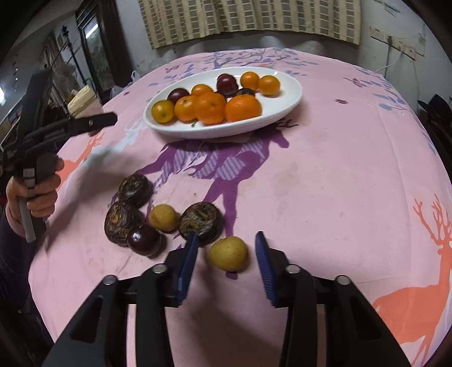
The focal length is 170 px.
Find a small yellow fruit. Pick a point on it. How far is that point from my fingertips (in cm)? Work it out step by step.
Where the fingertips would meet: pixel (228, 240), depth ≈ 12.9 cm
Small yellow fruit: pixel (228, 253), depth ≈ 10.9 cm
Forward = object depth - fingertip depth = 10.9 - 12.9 = -2.0 cm
Right of the fingertips ≈ 0.0 cm
Down from the fingertips ≈ 0.4 cm
Distance = √(forward² + right² + down²) = √((-2.0)² + 0.0² + 0.4²) = 2.0 cm
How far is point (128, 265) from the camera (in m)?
0.13
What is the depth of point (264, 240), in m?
0.11
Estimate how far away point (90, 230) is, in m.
0.16
